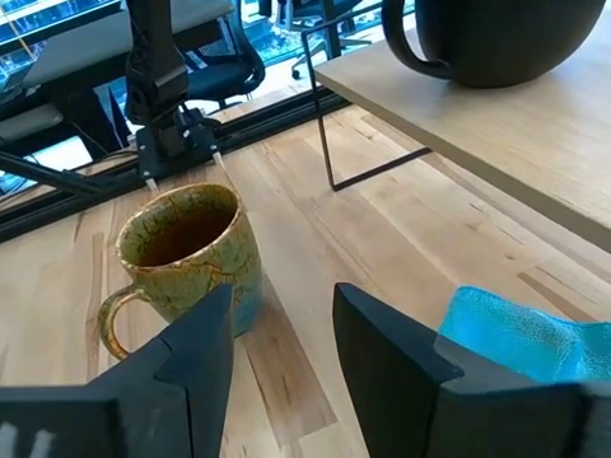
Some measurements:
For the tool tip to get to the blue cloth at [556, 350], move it 173 millimetres right, 100 millimetres down and 111 millimetres forward.
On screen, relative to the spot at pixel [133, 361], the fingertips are higher.
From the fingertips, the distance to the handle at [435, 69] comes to 234 millimetres.
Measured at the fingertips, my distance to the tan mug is 267 millimetres.
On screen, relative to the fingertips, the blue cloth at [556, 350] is lower.
